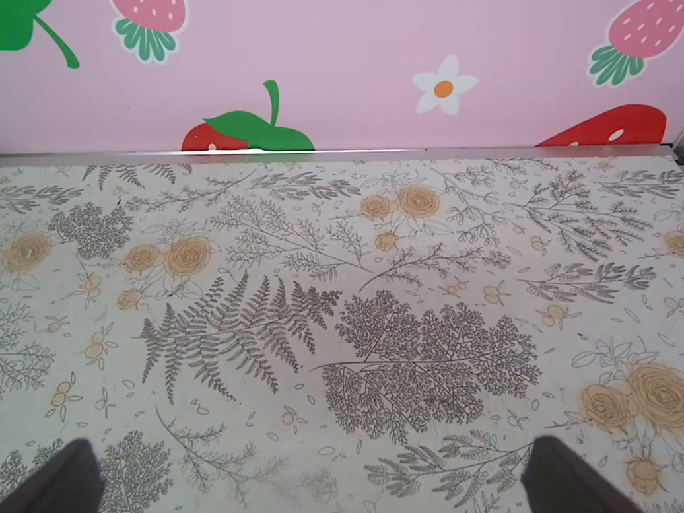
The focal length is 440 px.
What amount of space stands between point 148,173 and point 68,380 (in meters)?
0.21

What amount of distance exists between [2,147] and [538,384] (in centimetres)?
58.4

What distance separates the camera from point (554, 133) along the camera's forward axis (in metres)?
0.48

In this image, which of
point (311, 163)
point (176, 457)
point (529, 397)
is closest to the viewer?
point (176, 457)

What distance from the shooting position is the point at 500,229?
411mm

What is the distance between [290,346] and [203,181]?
0.20 meters

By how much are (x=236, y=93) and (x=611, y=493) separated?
1.425 feet

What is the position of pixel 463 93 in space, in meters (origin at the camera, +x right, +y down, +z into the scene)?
(0.121, -0.155, 0.446)

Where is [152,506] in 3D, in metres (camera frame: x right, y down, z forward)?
(-0.117, 0.141, 0.278)

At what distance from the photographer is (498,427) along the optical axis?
12.31 inches

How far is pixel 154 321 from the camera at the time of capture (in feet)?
1.15

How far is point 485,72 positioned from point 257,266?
27.9 cm

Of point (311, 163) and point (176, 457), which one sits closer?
point (176, 457)

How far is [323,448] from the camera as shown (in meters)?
0.30

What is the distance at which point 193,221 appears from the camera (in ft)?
1.34

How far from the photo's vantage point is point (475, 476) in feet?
0.97

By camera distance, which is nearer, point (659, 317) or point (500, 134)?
point (659, 317)

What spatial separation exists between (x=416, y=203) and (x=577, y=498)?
354mm

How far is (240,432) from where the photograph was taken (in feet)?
1.00

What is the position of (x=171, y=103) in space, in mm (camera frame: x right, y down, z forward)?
(-181, -151, 445)

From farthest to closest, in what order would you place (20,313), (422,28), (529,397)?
(422,28) → (20,313) → (529,397)

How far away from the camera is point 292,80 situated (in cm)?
42.9

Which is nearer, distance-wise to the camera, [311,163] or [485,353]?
[485,353]
